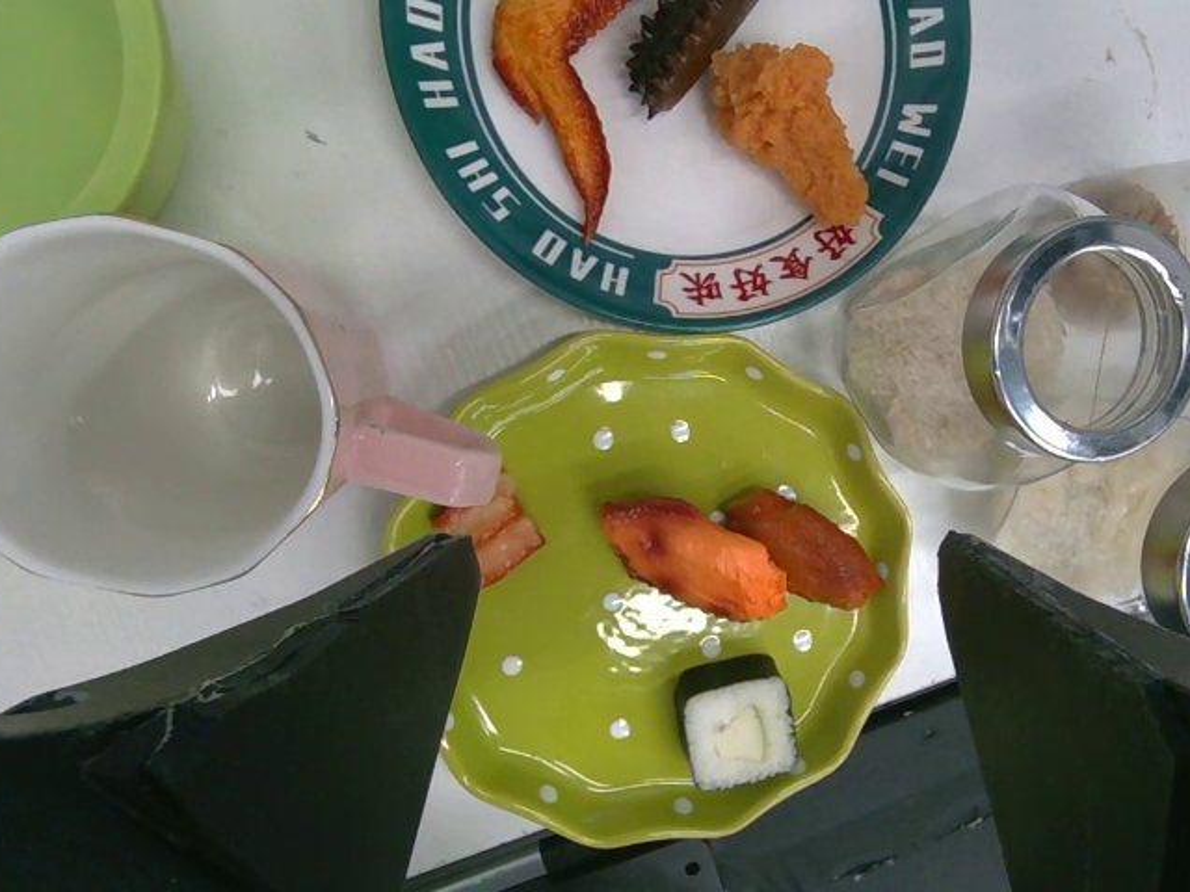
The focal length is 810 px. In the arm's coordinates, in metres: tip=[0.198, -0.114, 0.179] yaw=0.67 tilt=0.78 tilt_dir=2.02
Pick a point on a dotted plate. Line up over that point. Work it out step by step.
Dotted plate: at (638, 417)
Spot straight below the gripper: (623, 455)
Offset right in the image ≈ 0.005 m
Offset up in the image ≈ 0.014 m
Image right, in the arm's axes = (cos(yaw), sin(yaw)) = (cos(0.67), sin(0.67)) = (0.784, 0.621)
Image up, in the arm's axes = (-sin(yaw), cos(yaw)) = (-0.621, 0.784)
Move = offset right × image right + offset up × image up = 0.005 × (0.784, 0.621) + 0.014 × (-0.621, 0.784) = (-0.005, 0.014) m
Goal = tip + move = (0.198, -0.114) + (-0.005, 0.014) = (0.193, -0.100) m
Length of the move = √((-0.005)² + 0.014²) = 0.015 m
Lined up before moving (within 0.02 m)? 0.015 < 0.02, so yes
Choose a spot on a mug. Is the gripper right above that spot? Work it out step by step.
Mug: at (157, 407)
Spot straight below the gripper: (623, 455)
Offset right in the image ≈ -0.143 m
Offset up in the image ≈ 0.022 m
Image right, in the arm's axes = (cos(yaw), sin(yaw)) = (cos(0.67), sin(0.67)) = (0.784, 0.621)
Image up, in the arm's axes = (-sin(yaw), cos(yaw)) = (-0.621, 0.784)
Move = offset right × image right + offset up × image up = -0.143 × (0.784, 0.621) + 0.022 × (-0.621, 0.784) = (-0.126, -0.072) m
Goal = tip + move = (0.198, -0.114) + (-0.126, -0.072) = (0.072, -0.186) m
Length of the move = √((-0.126)² + (-0.072)²) = 0.145 m
Lined up (within 0.02 m)? 0.145 ≥ 0.02, so no
